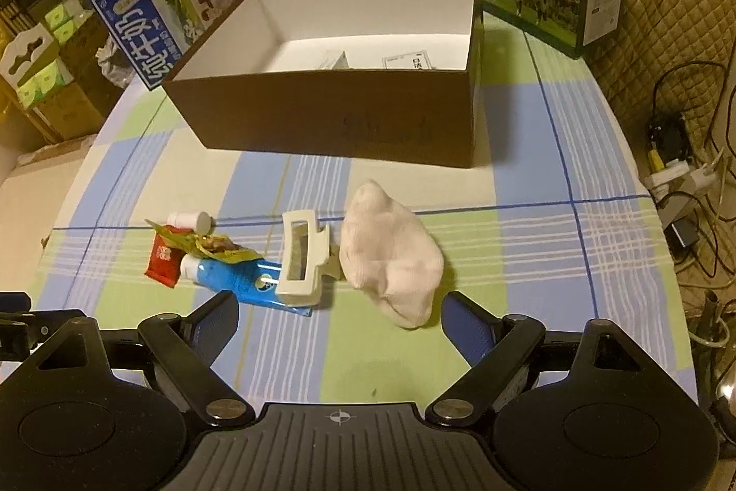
[request] Does the folded pale pink sock span less than 4 cm in width? Format: JSON
[reply] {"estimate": false}
[request] In the picture, does the path from the open brown box at (320, 115) to the folded pale pink sock go down or up? Format: JSON
[reply] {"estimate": "down"}
